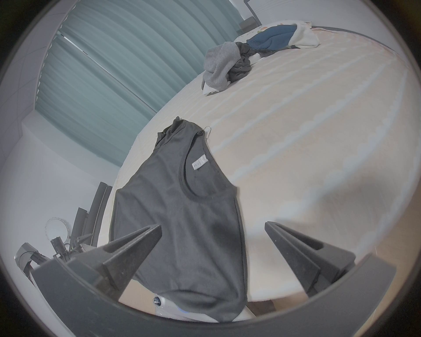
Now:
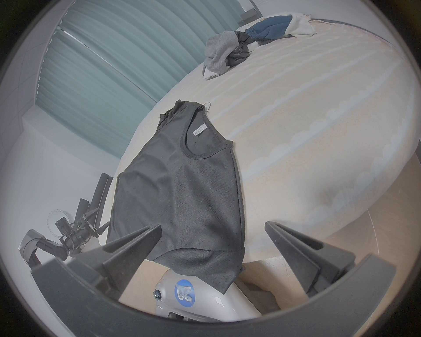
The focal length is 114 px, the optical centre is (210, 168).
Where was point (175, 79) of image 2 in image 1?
[173, 89]
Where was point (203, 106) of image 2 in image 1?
[203, 131]
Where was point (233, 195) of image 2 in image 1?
[236, 252]
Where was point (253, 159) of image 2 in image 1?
[259, 214]
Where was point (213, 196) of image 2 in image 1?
[216, 250]
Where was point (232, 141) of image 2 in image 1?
[236, 187]
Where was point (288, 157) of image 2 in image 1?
[297, 217]
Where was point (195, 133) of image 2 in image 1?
[194, 167]
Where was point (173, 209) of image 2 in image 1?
[174, 253]
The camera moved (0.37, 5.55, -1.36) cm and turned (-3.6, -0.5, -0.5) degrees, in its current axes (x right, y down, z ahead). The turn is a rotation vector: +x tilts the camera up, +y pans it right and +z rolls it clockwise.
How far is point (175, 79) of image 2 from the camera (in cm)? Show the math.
In image 1: (173, 89)
Lens distortion: too large to triangulate
Depth ≈ 123.1 cm
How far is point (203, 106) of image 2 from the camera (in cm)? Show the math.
In image 1: (203, 131)
Lens distortion: too large to triangulate
Depth ≈ 27.4 cm
